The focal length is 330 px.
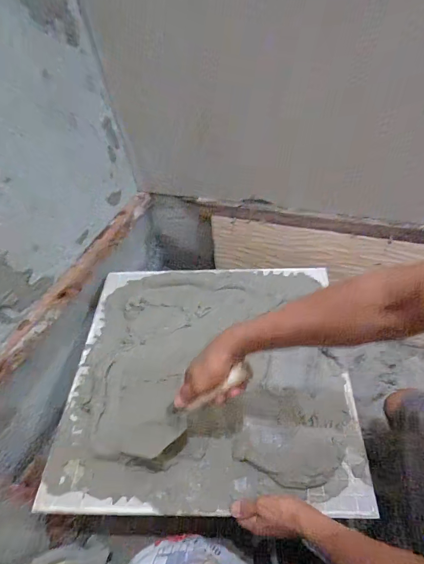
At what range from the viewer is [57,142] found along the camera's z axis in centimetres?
90.0

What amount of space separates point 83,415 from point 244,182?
716mm

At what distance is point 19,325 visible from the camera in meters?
0.73

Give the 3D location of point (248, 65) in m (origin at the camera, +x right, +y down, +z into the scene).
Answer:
(0.060, -0.335, 0.583)

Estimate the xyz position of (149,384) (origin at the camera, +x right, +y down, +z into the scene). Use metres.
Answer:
(-0.134, 0.225, 0.684)

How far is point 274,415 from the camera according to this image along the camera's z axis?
608mm

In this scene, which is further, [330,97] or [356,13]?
[330,97]

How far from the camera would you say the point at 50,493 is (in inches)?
21.67

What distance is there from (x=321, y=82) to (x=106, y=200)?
66.3 centimetres

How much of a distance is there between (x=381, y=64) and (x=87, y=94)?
0.69 m

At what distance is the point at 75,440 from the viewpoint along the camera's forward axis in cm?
62.5

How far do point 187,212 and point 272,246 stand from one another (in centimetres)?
32.2

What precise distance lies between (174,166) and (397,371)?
0.89 m

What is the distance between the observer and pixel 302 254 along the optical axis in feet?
3.20

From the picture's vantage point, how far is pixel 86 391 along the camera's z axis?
673 millimetres

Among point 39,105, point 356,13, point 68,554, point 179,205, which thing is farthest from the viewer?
point 179,205

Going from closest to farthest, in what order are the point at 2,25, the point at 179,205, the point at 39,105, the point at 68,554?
the point at 68,554 < the point at 2,25 < the point at 39,105 < the point at 179,205

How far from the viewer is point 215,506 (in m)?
0.51

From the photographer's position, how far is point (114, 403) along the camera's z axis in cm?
66.6

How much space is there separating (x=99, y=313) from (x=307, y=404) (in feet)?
1.81

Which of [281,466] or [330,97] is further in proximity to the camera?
[330,97]

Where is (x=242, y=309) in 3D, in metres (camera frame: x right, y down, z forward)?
(0.076, 0.072, 0.800)
